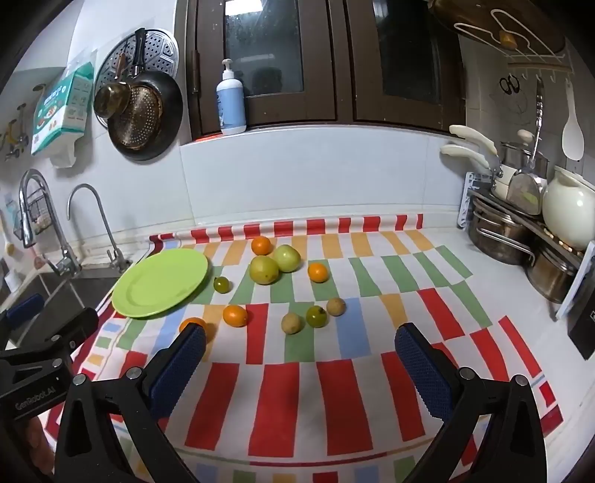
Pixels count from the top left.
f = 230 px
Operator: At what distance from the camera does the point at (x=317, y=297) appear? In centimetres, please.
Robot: About 35.6 cm
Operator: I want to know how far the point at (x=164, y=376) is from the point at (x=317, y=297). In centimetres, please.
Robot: About 30.3 cm
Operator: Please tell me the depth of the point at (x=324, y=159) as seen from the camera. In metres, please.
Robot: About 0.473 m
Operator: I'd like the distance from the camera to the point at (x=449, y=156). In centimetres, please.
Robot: About 46.1 cm
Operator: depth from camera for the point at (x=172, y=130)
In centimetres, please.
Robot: About 39.7 cm
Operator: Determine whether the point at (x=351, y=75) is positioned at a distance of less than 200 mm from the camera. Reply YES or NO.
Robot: NO
